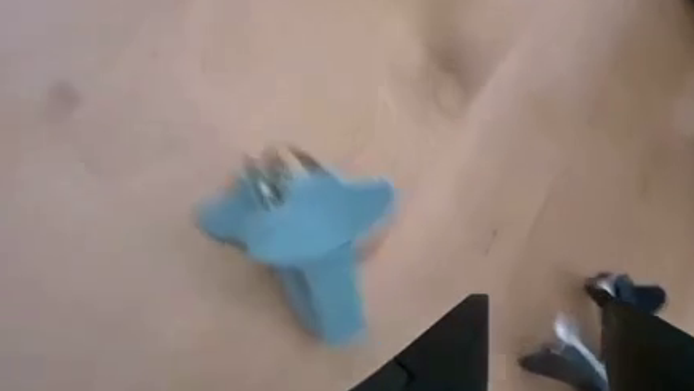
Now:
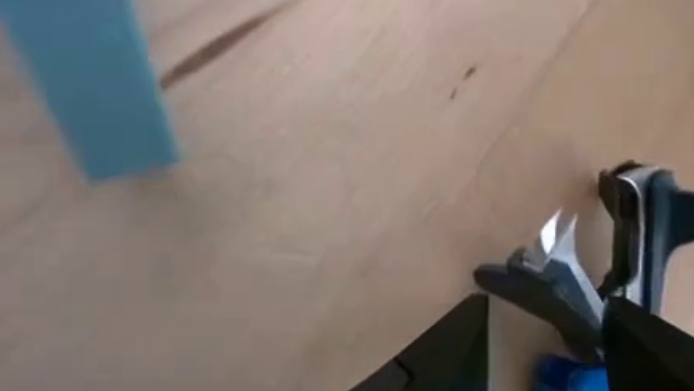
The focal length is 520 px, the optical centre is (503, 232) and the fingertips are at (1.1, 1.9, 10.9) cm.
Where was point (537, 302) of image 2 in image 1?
[561, 374]
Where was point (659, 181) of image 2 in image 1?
[623, 281]
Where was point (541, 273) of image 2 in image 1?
[561, 355]
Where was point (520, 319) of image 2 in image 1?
[550, 386]
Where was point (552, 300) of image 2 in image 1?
[571, 372]
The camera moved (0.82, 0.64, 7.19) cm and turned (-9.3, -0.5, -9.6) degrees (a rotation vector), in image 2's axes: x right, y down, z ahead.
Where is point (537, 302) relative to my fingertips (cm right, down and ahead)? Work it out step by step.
Same point in image 1: (561, 374)
Lens distortion: small
Corrected for the turn = (561, 374) rotated by (9.3, 0.5, 9.6) degrees = (547, 295)
Shift in x = 547 − 537 = 10 px
Pixels from centre = 547 − 503 = 44 px
Depth = (focal length × move right − pixels from centre × move ahead) / shift = (520 × 0.82 − 44 × 7.19) / 10 = (426.4 − 316.36) / 10 = 110.04 / 10 = 11.0 cm
Right of the camera = (x − centre x) × depth / focal length = (537 − 503) × 11.0 / 520 = 0.7 cm
Down from the camera = (y − centre y) × depth / focal length = (302 − 232) × 11.0 / 520 = 1.5 cm
Offset = (right, down, depth) − fingertips = (0.7, 1.5, 11.0) − (1.1, 1.9, 10.9) = (-0.4, -0.4, 0.1) cm
Between the fingers? yes
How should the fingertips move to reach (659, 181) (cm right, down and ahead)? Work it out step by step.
Same point in image 1: (623, 281)
Lens distortion: small
Corrected for the turn = (623, 281) rotated by (9.3, 0.5, 9.6) degrees = (624, 216)
Shift in x = 624 − 659 = -35 px
Pixels from centre = 624 − 503 = 121 px
Depth = (focal length × move right − pixels from centre × move ahead) / shift = (520 × 0.82 − 121 × 7.19) / (-35) = (426.4 − 869.99) / (-35) = -443.59 / (-35) = 12.7 cm
Right of the camera = (x − centre x) × depth / focal length = (659 − 503) × 12.7 / 520 = 3.8 cm
Down from the camera = (y − centre y) × depth / focal length = (181 − 232) × 12.7 / 520 = -1.2 cm
Offset = (right, down, depth) − fingertips = (3.8, -1.2, 12.7) − (1.1, 1.9, 10.9) = (2.7, -3.1, 1.8) cm
Between the fingers? no
